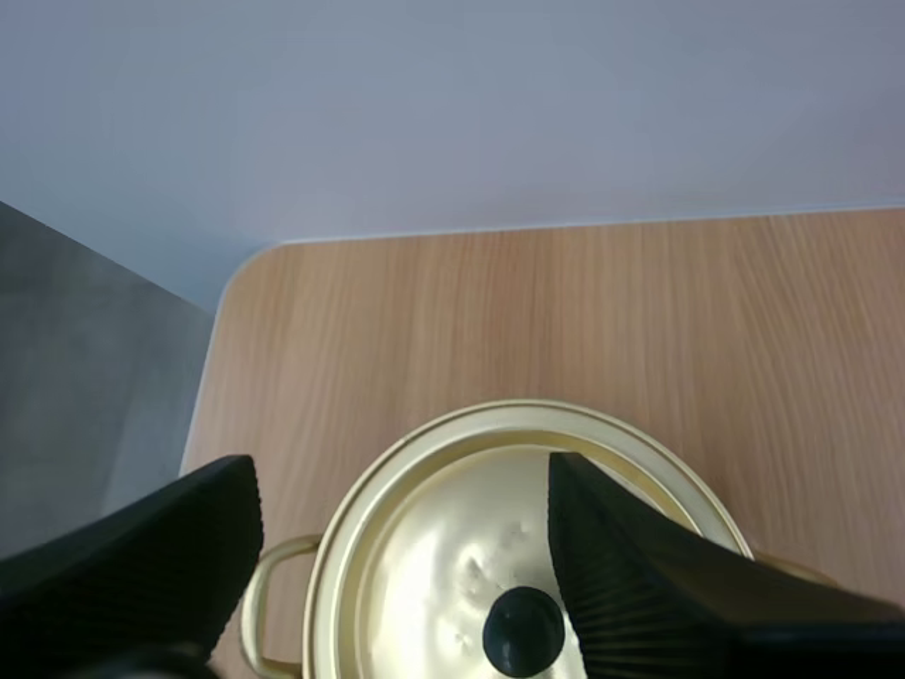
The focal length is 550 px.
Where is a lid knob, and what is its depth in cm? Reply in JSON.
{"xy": [523, 628], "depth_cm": 18.2}
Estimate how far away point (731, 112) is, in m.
0.239
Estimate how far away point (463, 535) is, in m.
0.214
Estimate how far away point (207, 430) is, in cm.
34.6
